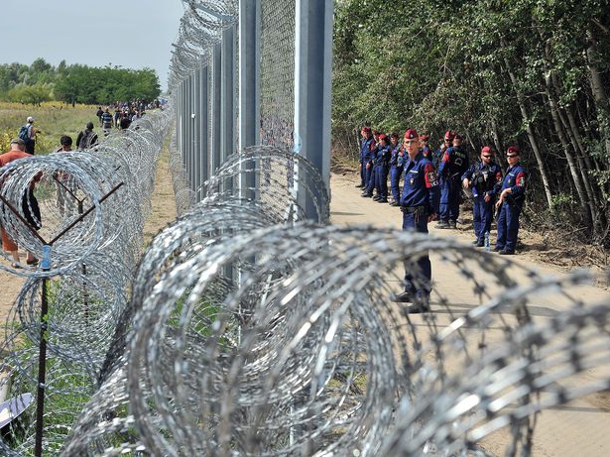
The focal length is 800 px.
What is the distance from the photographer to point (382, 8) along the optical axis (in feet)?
52.4

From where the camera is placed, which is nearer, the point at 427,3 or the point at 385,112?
the point at 427,3

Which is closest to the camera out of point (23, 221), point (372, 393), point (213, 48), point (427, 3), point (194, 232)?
point (372, 393)

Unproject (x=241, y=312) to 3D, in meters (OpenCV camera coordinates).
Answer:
(-0.30, 0.40, 3.78)

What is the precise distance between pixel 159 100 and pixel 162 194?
60528 mm

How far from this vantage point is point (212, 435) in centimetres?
281

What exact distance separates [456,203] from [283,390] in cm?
1320

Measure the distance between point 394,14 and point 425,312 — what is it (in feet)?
47.2

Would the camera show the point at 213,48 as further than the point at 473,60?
No

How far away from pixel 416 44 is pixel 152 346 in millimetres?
14037

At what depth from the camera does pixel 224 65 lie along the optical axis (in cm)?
785

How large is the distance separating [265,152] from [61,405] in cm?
285

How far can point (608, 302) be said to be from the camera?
4.24ft

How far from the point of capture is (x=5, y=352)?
7.46m

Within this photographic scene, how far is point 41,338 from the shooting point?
15.2ft

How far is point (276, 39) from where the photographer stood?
6.57m

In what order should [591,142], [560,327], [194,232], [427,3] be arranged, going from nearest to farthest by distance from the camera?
[560,327]
[194,232]
[591,142]
[427,3]

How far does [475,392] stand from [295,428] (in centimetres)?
202

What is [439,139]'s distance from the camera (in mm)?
18415

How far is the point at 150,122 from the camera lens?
19.6 m

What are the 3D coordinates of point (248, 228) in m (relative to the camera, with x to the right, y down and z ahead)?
(-0.21, 0.00, 2.99)

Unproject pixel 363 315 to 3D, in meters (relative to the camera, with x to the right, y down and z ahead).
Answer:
(0.16, 0.24, 2.23)

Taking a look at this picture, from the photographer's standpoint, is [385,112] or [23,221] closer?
[23,221]
